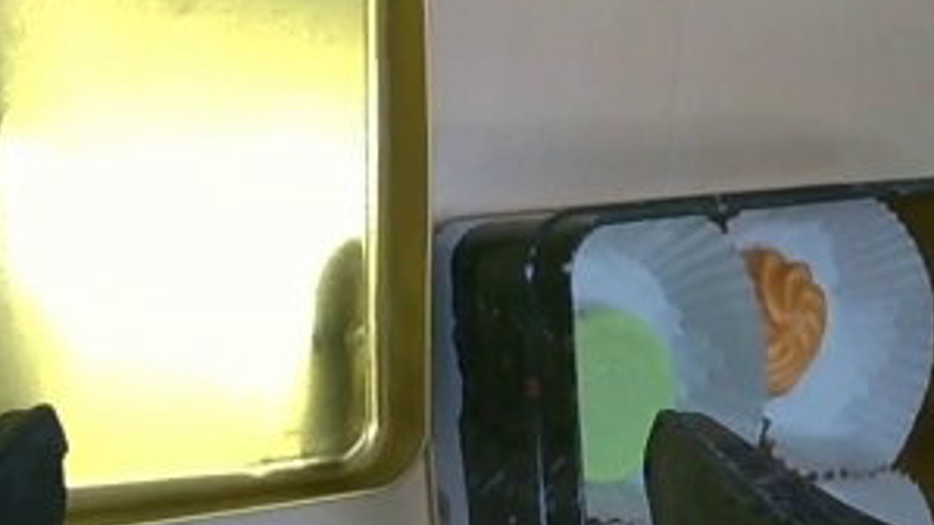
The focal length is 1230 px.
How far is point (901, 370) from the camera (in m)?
0.363
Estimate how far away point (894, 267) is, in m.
0.352
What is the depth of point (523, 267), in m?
0.258
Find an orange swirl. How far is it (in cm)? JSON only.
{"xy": [791, 298], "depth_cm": 33.7}
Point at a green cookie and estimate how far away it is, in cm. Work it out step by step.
Position in the image: (626, 379)
Opposite edges: (626, 314), (626, 479)
Size in the image = 479 − 314 = 165 px
Physical size ≈ 4.2 cm
Depth = focal length × physical size / size in the image = 1230 × 4.2 / 165 = 31.3 cm
